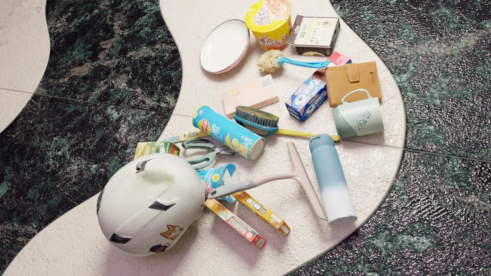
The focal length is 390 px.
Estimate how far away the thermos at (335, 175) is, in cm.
90.3
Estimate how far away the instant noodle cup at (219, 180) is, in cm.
99.5
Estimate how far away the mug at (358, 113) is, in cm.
94.0
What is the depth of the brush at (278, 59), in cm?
107.8
